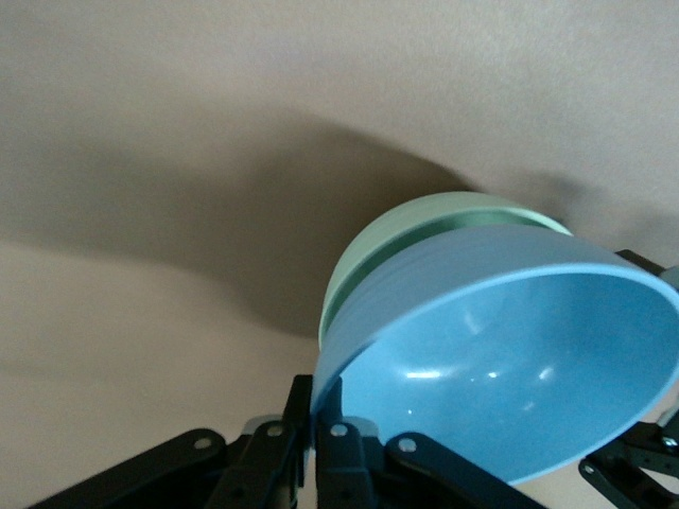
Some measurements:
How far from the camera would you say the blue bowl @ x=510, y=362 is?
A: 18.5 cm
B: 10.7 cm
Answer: A: 18.5 cm
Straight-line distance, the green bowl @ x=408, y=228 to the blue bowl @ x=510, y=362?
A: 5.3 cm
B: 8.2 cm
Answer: B: 8.2 cm
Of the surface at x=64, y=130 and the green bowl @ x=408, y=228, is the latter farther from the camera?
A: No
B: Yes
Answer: A: No
